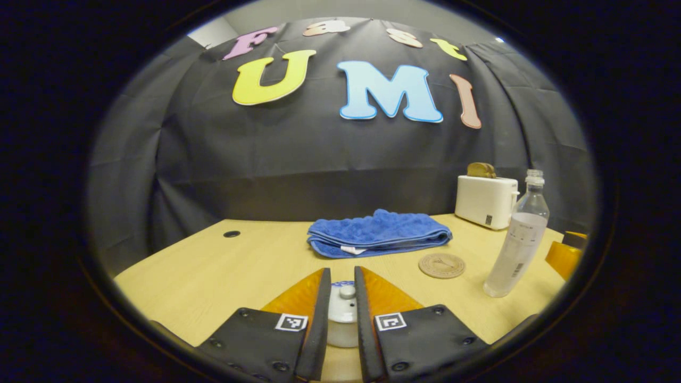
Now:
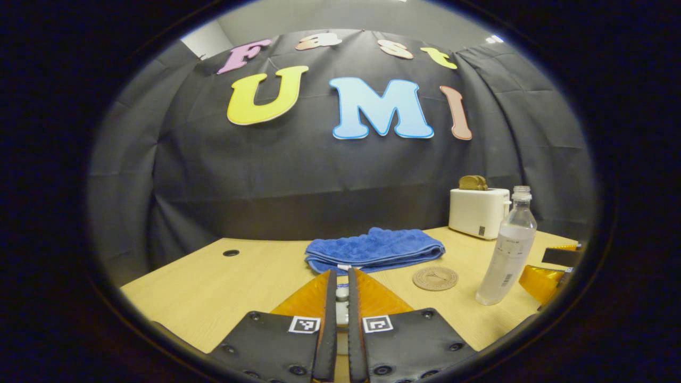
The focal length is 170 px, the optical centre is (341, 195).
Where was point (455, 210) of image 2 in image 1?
[462, 197]
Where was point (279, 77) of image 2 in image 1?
[285, 60]
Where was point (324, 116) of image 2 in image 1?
[331, 97]
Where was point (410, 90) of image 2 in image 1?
[420, 76]
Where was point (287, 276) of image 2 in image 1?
[288, 257]
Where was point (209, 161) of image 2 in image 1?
[213, 142]
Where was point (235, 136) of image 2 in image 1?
[240, 117]
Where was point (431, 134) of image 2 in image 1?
[440, 119]
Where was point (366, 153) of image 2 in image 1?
[374, 134]
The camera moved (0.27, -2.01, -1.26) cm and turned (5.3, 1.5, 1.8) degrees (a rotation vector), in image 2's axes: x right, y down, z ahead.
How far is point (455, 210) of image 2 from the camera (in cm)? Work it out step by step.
Same point in image 1: (462, 197)
Lens distortion: too large to triangulate
Depth ≈ 48.5 cm
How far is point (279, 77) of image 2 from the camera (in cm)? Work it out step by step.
Same point in image 1: (285, 60)
Lens distortion: too large to triangulate
Depth ≈ 51.2 cm
